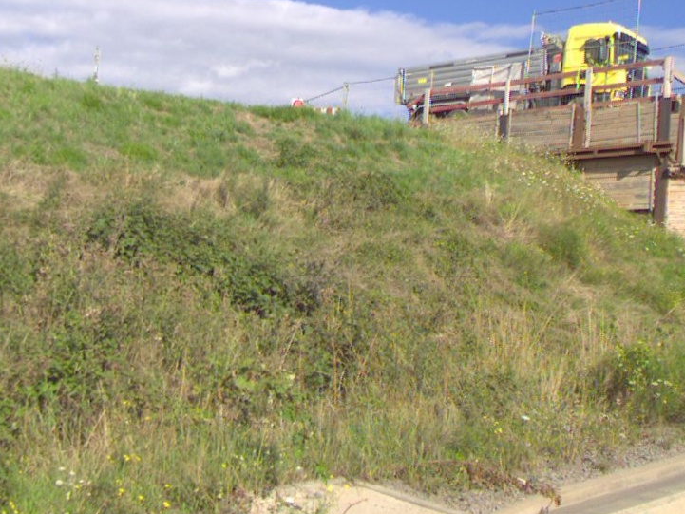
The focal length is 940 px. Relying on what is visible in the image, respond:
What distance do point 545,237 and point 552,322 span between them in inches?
164

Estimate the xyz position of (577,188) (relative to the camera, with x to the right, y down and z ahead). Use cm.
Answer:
(585, -167, 2494)

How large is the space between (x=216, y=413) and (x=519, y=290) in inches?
429

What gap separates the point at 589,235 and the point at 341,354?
10857mm

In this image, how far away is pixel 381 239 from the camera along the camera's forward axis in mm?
16161

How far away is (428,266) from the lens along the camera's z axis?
15397 millimetres

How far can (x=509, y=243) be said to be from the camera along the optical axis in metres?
18.8

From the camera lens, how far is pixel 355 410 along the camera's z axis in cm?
710

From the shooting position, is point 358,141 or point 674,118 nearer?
point 358,141

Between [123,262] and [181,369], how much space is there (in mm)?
2020

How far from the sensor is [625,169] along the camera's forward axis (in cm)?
2757

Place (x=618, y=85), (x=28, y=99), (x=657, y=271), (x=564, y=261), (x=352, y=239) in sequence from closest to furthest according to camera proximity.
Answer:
(x=352, y=239) < (x=28, y=99) < (x=564, y=261) < (x=657, y=271) < (x=618, y=85)

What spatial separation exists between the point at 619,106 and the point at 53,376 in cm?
2412

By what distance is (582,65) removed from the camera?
31.3 meters

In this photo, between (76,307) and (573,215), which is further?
(573,215)

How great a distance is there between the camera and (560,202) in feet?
74.5

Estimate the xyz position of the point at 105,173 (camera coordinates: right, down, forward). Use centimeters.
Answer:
(-399, -135, 1552)

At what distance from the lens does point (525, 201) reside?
2077 centimetres

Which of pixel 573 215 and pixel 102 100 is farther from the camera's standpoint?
pixel 573 215

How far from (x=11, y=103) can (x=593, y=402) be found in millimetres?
12511

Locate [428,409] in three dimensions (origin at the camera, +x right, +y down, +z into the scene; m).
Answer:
(0.68, 1.21, 7.87)

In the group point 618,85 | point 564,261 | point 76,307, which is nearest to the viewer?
point 76,307

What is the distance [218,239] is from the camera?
12.9 m
